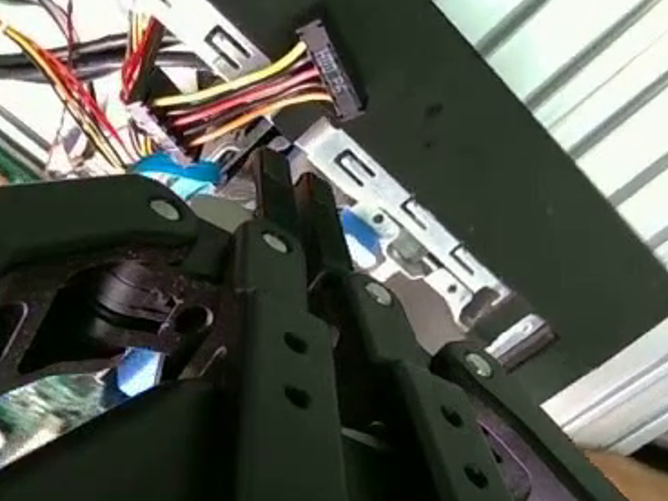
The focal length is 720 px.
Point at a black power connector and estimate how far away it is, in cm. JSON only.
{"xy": [327, 69], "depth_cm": 16.1}
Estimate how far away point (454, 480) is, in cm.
8.2
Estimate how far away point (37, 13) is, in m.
0.319
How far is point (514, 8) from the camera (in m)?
0.340
